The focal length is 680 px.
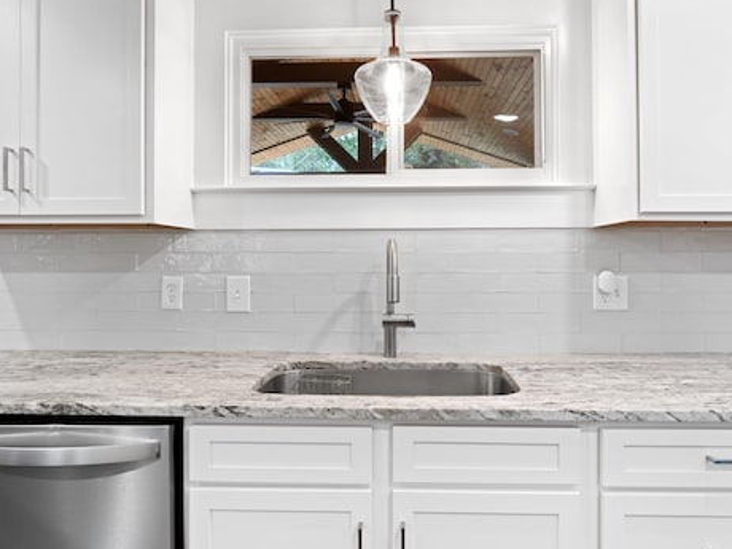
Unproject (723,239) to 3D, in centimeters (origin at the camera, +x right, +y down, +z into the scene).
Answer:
(118, -12, 219)

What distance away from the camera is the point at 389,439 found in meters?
1.53

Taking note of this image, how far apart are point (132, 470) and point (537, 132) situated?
1613 millimetres

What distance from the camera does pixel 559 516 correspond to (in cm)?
150

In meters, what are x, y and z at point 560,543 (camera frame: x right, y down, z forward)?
(0.43, 0.59, 1.50)

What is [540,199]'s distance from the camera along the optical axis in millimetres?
2230

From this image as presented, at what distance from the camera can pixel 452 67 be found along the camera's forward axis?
2313 mm

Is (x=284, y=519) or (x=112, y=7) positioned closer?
(x=284, y=519)

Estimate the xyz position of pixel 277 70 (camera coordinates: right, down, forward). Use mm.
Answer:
(-307, -710, 2363)

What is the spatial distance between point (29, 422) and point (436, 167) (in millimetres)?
1423

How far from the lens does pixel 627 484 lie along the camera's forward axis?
149cm

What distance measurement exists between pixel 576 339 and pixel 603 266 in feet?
0.85

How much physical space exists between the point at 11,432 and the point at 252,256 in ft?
3.14

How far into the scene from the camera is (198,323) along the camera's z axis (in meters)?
2.34

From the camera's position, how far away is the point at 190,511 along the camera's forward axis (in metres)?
1.57

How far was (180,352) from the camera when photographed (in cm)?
233

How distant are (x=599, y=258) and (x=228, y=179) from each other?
1.28 metres

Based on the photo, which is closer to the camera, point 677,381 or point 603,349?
point 677,381

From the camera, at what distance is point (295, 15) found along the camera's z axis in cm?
231

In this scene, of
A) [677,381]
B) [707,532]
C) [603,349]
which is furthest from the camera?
[603,349]

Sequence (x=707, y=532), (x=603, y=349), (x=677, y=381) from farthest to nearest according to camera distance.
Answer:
(x=603, y=349) → (x=677, y=381) → (x=707, y=532)

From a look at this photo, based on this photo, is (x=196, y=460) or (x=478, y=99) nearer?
(x=196, y=460)

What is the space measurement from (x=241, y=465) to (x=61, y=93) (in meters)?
1.19
